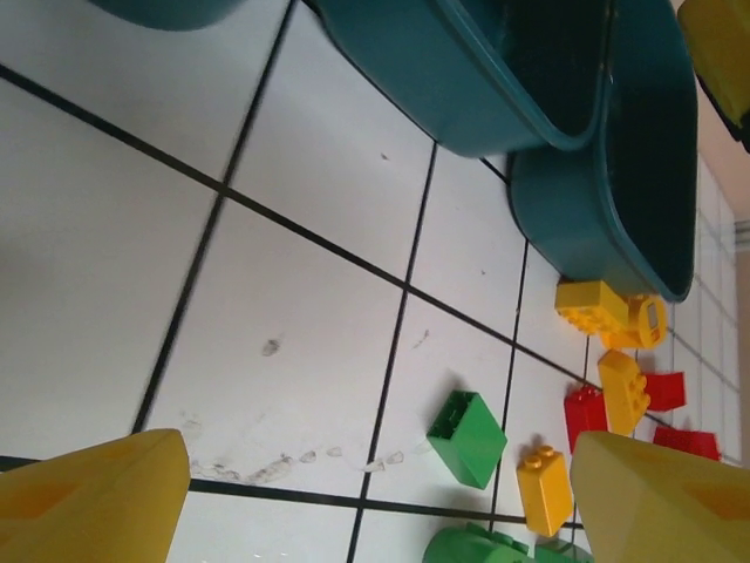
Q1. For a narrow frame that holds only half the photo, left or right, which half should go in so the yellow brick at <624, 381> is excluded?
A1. Left

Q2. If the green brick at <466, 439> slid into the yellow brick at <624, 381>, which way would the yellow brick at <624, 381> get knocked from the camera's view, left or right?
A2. Right

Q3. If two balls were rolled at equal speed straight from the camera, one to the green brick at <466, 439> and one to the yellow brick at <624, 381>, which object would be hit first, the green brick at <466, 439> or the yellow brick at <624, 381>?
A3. The green brick

